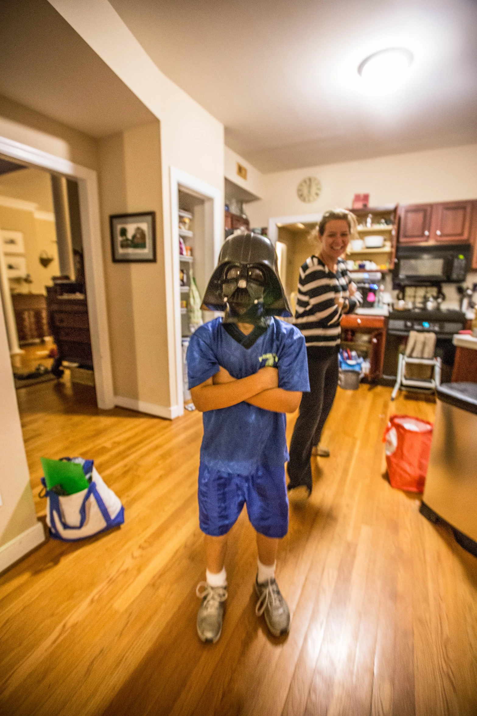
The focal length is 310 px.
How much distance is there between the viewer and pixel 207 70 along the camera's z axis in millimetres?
2213

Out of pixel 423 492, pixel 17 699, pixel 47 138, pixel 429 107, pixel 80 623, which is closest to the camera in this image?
pixel 17 699

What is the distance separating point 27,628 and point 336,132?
13.7ft

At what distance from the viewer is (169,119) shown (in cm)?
239

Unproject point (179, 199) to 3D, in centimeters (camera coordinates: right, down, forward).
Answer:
(-57, -154, 305)

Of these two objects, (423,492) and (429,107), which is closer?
(423,492)

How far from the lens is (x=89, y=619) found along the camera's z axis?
3.65ft

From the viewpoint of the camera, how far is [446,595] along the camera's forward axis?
1.21 m

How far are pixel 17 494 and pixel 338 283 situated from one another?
1713 millimetres

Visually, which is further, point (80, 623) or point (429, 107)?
point (429, 107)

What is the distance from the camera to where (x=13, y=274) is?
6.14 m

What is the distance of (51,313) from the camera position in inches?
140

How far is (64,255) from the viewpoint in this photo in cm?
439

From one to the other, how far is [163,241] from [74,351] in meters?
1.82

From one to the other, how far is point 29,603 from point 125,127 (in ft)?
9.84

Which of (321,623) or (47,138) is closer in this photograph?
(321,623)

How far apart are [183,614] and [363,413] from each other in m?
2.31

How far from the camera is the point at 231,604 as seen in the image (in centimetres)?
116

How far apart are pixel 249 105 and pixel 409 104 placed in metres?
1.36

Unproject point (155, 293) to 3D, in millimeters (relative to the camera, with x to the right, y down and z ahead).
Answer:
(-695, -536, 2617)

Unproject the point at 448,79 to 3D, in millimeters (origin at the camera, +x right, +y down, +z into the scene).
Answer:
(1555, -2061, 2318)

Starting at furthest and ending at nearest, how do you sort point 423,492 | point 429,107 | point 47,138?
point 429,107 → point 47,138 → point 423,492

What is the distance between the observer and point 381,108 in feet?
8.88
